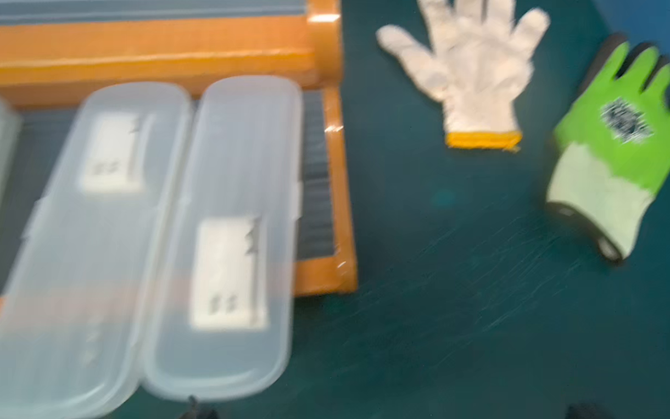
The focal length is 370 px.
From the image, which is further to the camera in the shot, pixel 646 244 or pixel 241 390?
pixel 646 244

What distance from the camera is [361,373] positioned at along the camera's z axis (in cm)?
23.5

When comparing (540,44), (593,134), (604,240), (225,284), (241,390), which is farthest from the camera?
(540,44)

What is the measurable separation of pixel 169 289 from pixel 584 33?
482 mm

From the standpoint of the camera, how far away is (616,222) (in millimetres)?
263

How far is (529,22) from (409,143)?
209 millimetres

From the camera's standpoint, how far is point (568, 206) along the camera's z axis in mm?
264

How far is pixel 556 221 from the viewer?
0.931 feet

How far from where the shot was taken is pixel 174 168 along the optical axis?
0.274m

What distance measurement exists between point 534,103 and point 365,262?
0.764 ft

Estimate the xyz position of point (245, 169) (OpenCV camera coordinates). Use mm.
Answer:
(-58, -24, 265)

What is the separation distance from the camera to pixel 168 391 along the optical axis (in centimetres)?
19.6

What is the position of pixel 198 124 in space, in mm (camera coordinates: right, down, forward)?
(-95, -55, 285)

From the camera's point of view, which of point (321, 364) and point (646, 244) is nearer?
point (321, 364)

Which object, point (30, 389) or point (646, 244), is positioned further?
point (646, 244)

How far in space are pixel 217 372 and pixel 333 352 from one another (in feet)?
0.249

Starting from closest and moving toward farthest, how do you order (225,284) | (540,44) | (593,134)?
(225,284)
(593,134)
(540,44)

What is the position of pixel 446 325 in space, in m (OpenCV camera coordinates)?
(0.079, 0.076, 0.247)

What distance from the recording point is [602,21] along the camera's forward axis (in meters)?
0.415

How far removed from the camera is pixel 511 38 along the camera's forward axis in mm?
389

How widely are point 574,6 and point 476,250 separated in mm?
355

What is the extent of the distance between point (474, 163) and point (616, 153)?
11.9 cm

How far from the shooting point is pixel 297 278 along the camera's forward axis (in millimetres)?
243
